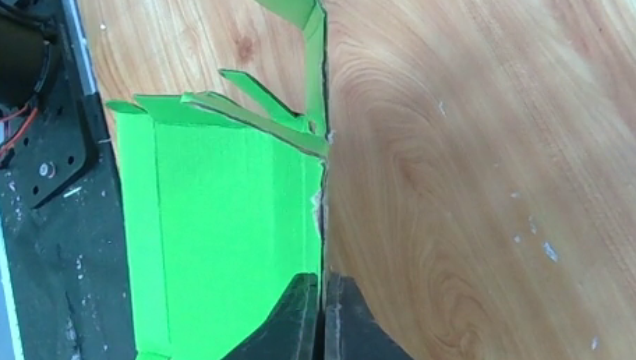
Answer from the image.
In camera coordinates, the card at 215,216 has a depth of 25.2 centimeters.
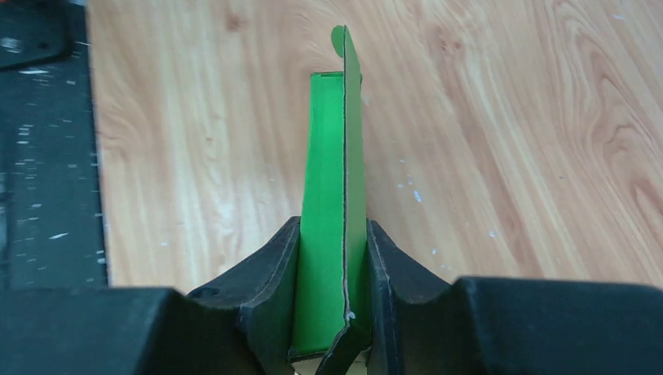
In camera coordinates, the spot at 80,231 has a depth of 23.5 centimeters.
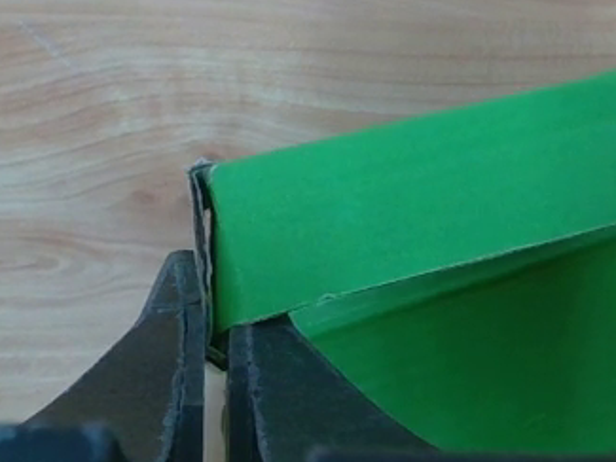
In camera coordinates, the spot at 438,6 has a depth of 21.3 centimeters.
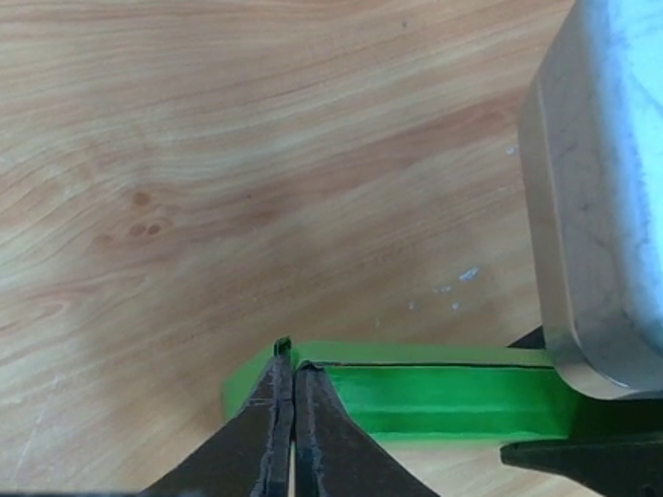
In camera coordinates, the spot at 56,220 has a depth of 21.8 centimeters.
